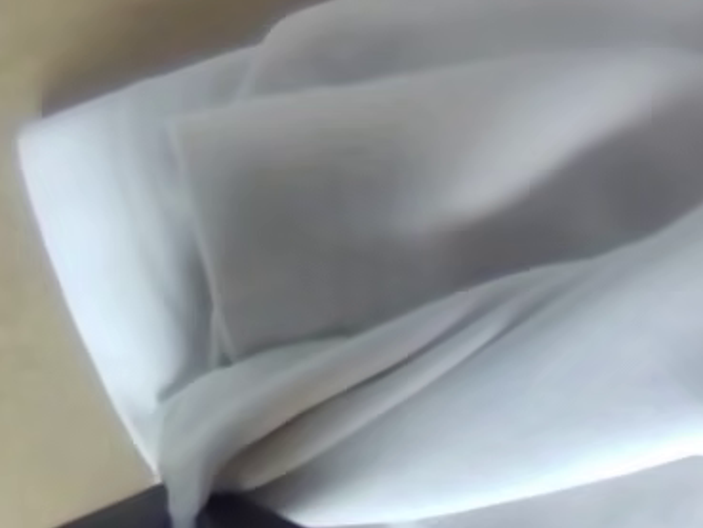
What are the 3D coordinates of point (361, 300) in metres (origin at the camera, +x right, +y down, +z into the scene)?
(0.002, 0.006, 0.108)

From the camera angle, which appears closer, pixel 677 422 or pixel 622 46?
pixel 677 422

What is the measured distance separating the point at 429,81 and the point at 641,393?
0.068 m

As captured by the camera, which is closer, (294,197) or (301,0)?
(294,197)

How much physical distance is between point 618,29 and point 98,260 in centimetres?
12.5

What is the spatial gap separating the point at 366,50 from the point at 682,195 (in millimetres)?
73

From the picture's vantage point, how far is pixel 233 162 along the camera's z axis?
108mm

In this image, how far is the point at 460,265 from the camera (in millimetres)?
113

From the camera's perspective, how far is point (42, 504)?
10.6cm

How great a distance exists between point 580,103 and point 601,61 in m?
0.014

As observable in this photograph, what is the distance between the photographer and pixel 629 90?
0.435 ft

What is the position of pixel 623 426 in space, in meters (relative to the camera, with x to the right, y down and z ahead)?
(0.051, 0.027, 0.110)

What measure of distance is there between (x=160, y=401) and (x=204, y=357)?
12 millimetres

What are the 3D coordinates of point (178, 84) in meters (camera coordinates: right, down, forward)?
(-0.033, -0.036, 0.125)

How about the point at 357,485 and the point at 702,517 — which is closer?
the point at 357,485

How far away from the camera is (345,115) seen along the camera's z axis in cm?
11.3

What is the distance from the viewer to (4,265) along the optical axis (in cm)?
11.3

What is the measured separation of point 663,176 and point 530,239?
1.55 inches

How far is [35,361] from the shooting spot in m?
0.111

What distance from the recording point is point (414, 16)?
0.127 metres

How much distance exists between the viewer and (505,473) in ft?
0.347
